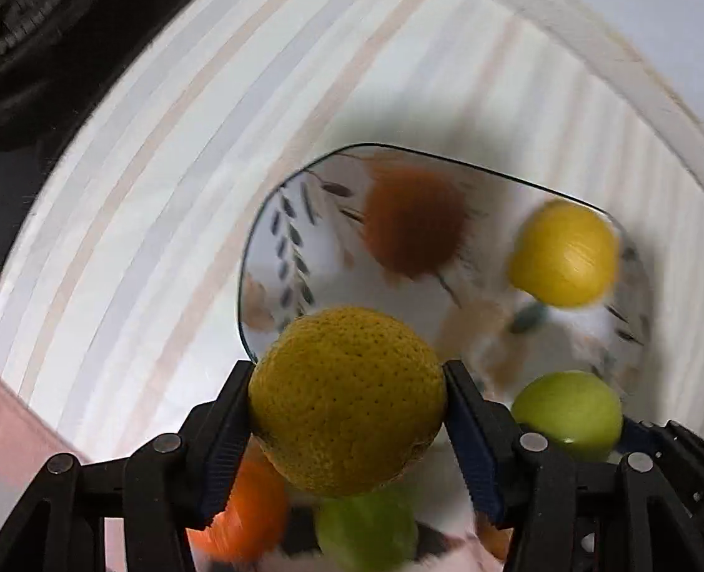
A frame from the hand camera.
Query: Depth of the yellow-green citrus located at (347, 399) from the viewer?
(A) 0.188 m (B) 0.405 m (C) 0.871 m (D) 0.088 m
Result: (D) 0.088 m
Query: Depth of the surface at (352, 421) from the viewer?
(A) 0.159 m (B) 0.293 m (C) 0.087 m (D) 0.540 m
Result: (C) 0.087 m
Query: Depth of the surface at (265, 569) from the viewer?
(A) 0.054 m (B) 0.104 m (C) 0.385 m (D) 0.200 m
Result: (D) 0.200 m
